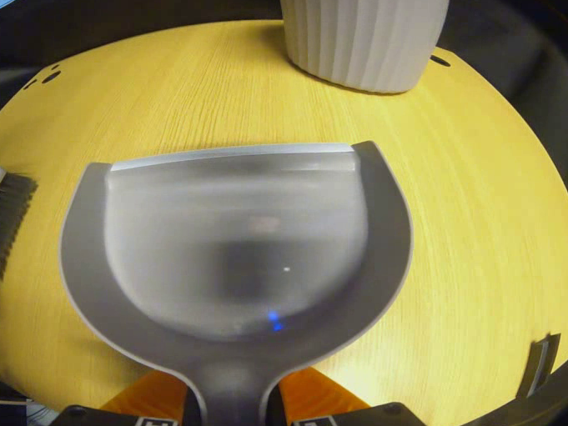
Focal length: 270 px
- How far away does the grey dustpan seen at x=237, y=254 sit from the point where this was shot? I need it in centimeters. Number only.
= 15.5
- So how far away from us is point x=73, y=148 in this picture? I need it in centimeters. Number only.
= 21.0
- How far is point x=359, y=417 from me, looking through this camera? I need it in centimeters. Number only.
= 5.8
- Point x=252, y=231 is how far from the camera? I need it in centimeters. Number only.
= 16.2
